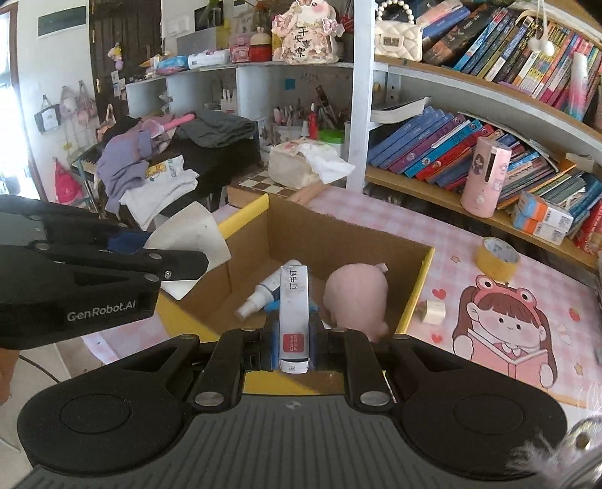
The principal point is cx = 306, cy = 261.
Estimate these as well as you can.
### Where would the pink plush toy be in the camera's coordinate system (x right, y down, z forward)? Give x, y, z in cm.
(7.0, 5.2, 30.0)

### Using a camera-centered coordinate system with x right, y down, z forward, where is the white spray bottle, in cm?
(-3.6, 5.6, 35.7)

